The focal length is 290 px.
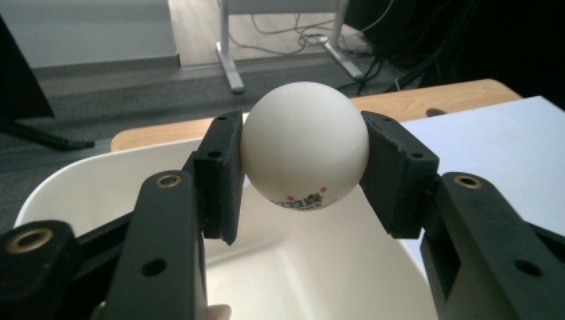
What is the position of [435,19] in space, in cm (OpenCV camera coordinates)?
(85.0, -78.4, 159.6)

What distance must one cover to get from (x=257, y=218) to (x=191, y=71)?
5.418ft

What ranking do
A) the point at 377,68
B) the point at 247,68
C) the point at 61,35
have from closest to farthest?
1. the point at 61,35
2. the point at 247,68
3. the point at 377,68

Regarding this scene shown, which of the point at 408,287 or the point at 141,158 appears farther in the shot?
the point at 141,158

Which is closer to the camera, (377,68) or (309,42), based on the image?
(377,68)

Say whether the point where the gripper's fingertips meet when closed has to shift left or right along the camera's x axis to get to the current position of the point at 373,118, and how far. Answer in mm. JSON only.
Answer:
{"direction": "right", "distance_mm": 29}

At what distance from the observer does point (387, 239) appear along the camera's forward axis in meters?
0.169

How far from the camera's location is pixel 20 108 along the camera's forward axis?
1.087 metres

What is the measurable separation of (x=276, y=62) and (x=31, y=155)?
1416 millimetres

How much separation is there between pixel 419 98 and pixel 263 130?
0.570 metres

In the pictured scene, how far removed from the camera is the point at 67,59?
1.534 m

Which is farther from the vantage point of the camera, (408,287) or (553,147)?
(553,147)

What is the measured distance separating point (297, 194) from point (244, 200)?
16.7 cm

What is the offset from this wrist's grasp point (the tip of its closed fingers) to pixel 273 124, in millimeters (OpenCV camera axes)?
(-7, -7, -12)

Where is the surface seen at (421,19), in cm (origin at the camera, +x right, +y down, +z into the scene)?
(81.5, -82.4, 167.8)

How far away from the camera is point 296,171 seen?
3.64 inches

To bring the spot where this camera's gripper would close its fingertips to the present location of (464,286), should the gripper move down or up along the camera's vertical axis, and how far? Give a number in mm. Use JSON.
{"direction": "down", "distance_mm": 31}

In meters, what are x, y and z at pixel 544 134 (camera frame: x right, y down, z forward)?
(0.467, -0.047, 0.512)

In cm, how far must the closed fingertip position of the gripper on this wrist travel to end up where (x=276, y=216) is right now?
18.6

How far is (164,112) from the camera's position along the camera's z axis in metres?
1.461

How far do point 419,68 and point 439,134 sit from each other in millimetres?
1334

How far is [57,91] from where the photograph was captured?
1466 mm

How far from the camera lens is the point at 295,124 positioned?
0.311ft

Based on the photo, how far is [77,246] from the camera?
0.063 m

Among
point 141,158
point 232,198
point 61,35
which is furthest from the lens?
point 61,35

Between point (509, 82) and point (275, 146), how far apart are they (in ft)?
5.434

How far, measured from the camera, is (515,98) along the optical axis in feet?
2.052
